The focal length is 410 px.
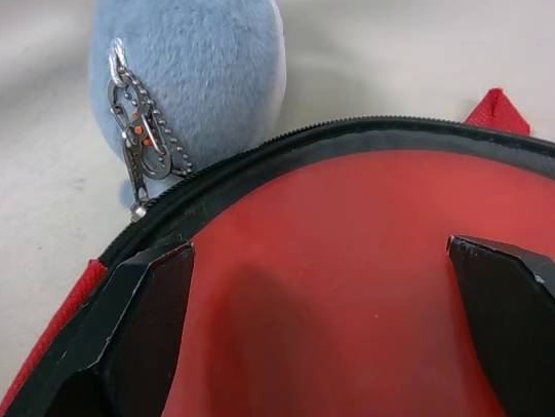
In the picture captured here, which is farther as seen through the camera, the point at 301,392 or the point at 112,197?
the point at 112,197

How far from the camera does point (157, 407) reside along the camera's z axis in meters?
0.07

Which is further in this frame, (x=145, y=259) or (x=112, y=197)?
(x=112, y=197)

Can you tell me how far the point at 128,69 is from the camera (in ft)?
0.38

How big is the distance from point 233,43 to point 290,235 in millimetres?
59

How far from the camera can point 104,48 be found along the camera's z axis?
0.395ft

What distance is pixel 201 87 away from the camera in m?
0.12

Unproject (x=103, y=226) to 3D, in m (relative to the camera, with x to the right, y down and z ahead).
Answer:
(-0.067, 0.007, 0.155)

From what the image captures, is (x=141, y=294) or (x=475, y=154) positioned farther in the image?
(x=475, y=154)

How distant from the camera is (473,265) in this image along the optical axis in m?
0.09

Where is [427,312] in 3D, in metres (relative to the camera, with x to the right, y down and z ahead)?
(0.037, 0.026, 0.101)

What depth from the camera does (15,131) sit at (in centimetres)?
20.2

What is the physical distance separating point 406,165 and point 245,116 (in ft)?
0.18

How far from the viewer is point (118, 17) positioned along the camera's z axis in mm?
119

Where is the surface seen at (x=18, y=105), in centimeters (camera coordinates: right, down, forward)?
(-14.0, -5.6, 21.7)

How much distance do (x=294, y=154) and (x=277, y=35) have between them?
39 millimetres

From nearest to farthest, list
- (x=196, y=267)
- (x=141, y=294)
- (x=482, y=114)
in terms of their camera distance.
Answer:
(x=141, y=294) → (x=196, y=267) → (x=482, y=114)

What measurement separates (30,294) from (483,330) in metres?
0.14

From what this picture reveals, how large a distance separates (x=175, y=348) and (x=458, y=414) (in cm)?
6.3

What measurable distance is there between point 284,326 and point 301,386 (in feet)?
0.05

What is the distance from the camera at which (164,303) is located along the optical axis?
8.2 centimetres

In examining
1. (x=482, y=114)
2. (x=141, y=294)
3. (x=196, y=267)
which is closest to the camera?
(x=141, y=294)

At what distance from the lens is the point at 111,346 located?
0.06m
